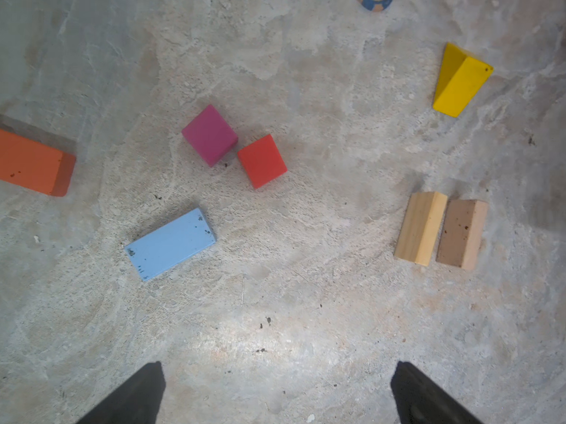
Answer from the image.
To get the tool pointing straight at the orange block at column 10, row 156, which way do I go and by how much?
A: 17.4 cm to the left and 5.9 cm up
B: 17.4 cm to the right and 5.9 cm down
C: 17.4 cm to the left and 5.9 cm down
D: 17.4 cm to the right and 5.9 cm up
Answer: A
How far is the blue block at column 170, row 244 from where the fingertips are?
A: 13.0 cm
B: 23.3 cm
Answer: A
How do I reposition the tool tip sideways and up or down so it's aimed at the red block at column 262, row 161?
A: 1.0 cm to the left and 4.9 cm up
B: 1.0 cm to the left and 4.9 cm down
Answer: A
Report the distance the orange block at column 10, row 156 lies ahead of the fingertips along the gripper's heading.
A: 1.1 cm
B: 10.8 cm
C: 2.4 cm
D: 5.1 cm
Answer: B
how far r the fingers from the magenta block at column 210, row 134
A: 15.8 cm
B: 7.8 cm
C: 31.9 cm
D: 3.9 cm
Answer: A
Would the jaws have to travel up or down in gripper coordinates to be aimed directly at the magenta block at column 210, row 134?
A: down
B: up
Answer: B
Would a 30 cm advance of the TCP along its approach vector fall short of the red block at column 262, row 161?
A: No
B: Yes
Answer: A
